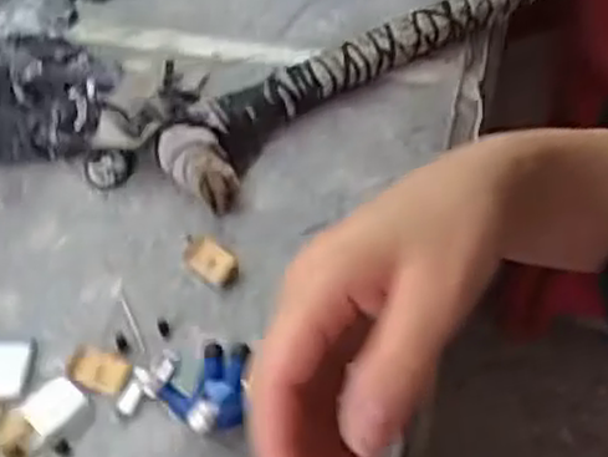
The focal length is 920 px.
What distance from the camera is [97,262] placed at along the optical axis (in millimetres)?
523

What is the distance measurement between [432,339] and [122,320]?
25.6 cm

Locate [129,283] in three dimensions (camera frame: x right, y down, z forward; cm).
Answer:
(-9.5, 3.0, 50.9)

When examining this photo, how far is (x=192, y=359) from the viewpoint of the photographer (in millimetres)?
473

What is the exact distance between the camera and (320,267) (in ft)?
0.924

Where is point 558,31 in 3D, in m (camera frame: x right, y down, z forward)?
(0.315, -0.242, 1.127)

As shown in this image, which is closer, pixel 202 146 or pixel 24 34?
pixel 202 146

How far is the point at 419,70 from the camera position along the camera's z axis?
607 millimetres

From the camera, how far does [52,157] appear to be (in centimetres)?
56.5

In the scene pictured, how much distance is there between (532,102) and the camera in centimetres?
114.7

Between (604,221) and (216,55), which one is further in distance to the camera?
(216,55)

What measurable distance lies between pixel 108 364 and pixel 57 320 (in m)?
0.047

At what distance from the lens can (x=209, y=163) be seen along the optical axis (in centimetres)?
52.3

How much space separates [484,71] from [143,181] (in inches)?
9.54

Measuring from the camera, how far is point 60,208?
21.58 inches

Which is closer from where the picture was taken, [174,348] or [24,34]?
[174,348]

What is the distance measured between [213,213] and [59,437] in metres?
0.154

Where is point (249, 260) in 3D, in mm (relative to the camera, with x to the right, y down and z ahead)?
(-30, 18, 512)

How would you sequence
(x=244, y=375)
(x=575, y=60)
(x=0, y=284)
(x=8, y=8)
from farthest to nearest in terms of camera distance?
(x=575, y=60) → (x=8, y=8) → (x=0, y=284) → (x=244, y=375)

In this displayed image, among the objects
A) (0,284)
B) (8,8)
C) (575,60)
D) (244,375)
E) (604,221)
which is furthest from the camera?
(575,60)

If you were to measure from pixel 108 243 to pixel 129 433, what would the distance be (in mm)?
124

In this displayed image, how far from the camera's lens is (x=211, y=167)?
0.522 metres

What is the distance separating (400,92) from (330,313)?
1.112ft
